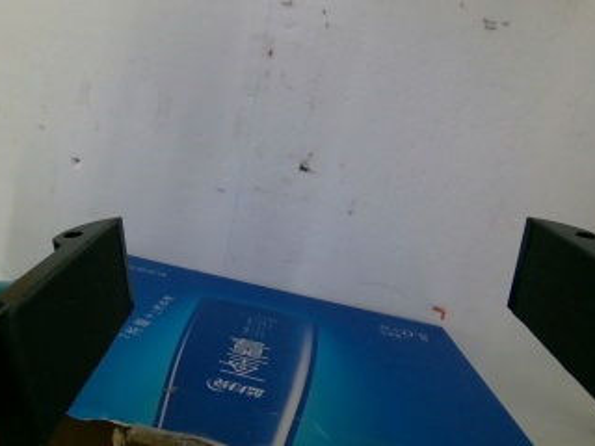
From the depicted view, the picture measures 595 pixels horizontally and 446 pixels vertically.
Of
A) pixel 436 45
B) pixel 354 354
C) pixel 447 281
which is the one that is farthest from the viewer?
pixel 447 281

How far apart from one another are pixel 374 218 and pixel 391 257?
2.9 centimetres

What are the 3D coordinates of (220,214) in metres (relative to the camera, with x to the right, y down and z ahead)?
(-0.052, -0.006, 0.270)

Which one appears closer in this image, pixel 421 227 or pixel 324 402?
pixel 324 402

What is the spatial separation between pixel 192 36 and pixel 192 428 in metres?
0.23

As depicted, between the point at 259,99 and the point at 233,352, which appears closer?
the point at 233,352

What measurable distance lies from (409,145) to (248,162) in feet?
0.35

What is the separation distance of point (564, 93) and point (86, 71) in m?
0.31

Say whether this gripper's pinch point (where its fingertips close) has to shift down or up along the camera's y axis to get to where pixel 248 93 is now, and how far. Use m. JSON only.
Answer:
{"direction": "up", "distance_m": 0.090}

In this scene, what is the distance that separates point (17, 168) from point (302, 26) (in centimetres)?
21.3

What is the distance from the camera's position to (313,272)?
275 millimetres

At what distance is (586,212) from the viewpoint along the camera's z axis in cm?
26.8

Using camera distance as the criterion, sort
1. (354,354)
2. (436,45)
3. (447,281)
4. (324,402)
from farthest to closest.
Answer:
(447,281) > (436,45) > (354,354) > (324,402)

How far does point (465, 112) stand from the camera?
0.851 feet

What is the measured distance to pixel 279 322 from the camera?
22.2 centimetres

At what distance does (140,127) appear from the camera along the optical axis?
0.860 feet

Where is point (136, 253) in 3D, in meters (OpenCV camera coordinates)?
(-0.111, 0.021, 0.273)

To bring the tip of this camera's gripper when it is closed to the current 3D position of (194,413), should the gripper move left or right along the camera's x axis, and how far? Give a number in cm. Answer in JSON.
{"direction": "left", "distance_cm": 4.1}

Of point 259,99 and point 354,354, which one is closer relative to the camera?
point 354,354

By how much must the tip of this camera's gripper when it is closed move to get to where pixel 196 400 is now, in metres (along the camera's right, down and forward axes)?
(-0.042, 0.056, 0.026)

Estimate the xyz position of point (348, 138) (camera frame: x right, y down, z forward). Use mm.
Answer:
(33, -55, 262)

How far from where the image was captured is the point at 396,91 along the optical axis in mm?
258

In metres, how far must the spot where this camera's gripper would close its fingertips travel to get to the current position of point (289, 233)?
0.16

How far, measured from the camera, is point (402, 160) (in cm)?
26.4

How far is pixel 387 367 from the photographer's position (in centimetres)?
20.2

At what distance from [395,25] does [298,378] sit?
0.21 metres

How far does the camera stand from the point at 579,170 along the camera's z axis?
26.4 centimetres
